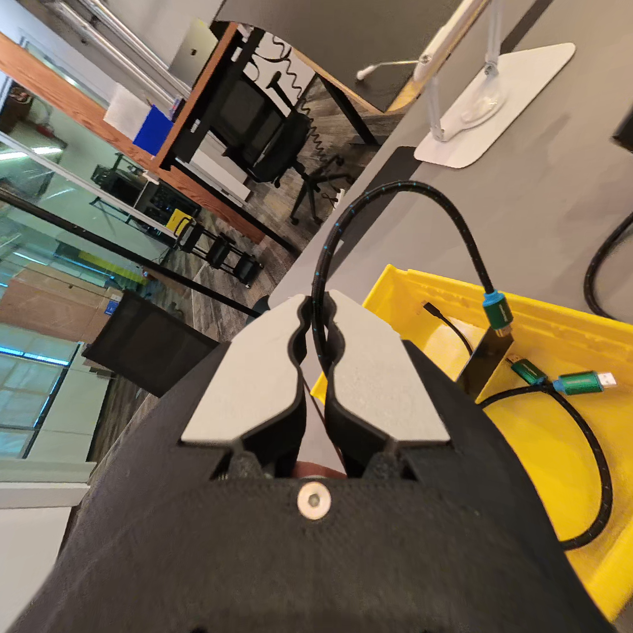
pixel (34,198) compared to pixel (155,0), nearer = pixel (155,0)
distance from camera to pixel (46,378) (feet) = 15.2
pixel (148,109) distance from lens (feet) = 4.2
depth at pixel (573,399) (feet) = 0.9
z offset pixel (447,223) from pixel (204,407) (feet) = 1.3
